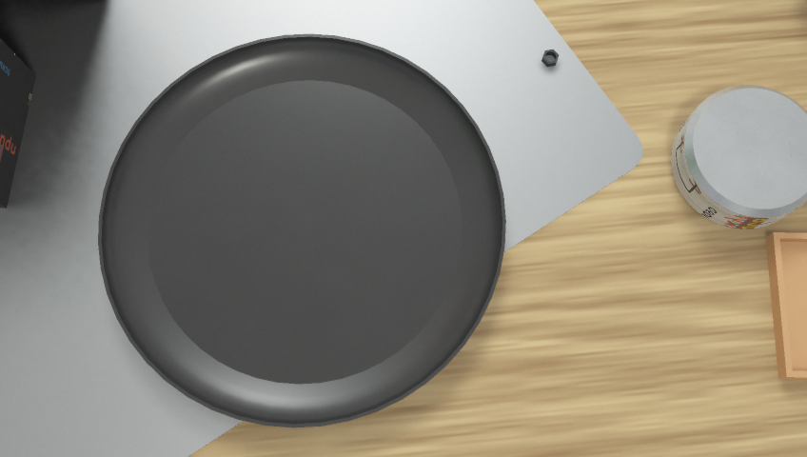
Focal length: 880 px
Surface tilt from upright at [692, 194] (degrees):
0
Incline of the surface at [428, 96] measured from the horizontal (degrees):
28
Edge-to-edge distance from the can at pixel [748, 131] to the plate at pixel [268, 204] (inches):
4.4
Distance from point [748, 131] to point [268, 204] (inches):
11.6
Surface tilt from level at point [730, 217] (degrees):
90
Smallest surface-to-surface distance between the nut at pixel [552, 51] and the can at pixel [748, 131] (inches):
3.5
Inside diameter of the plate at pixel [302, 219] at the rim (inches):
9.5
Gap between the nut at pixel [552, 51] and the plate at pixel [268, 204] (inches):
2.7
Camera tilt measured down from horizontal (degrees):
75
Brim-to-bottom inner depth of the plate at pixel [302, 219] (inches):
0.6
